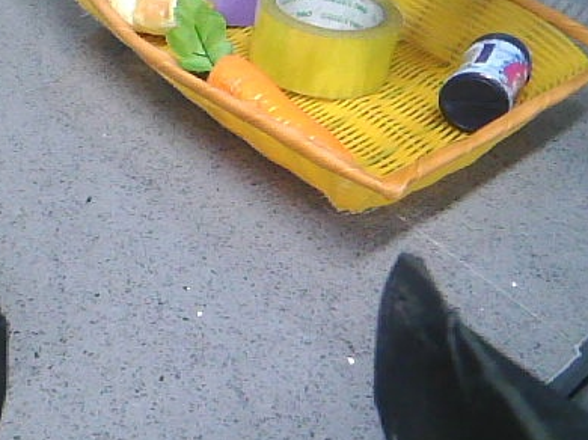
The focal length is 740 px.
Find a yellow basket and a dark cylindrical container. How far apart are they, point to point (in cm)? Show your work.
Yellow basket: pixel (418, 119), depth ≈ 53.9 cm
Dark cylindrical container: pixel (483, 80), depth ≈ 49.9 cm
Difference across the image ≈ 3.9 cm
Depth difference = 53.9 - 49.9 = 4.0 cm
Straight-line distance = √(difference across the image² + depth difference²) = √(3.9² + 4.0²) = 5.6 cm
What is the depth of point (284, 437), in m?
0.34
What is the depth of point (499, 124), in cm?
43.0
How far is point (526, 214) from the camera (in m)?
0.47
